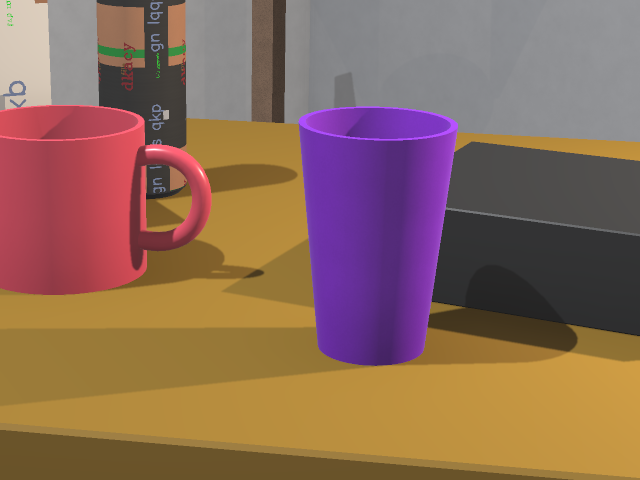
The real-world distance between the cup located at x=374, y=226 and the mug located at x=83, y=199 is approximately 16.6 centimeters.
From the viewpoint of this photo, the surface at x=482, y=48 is 395.4 centimeters away.
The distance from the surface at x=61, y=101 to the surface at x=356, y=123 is 338.3 centimeters.
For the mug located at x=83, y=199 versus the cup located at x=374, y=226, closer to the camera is the cup.
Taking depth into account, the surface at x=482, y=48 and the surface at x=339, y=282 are 344.2 centimeters apart.
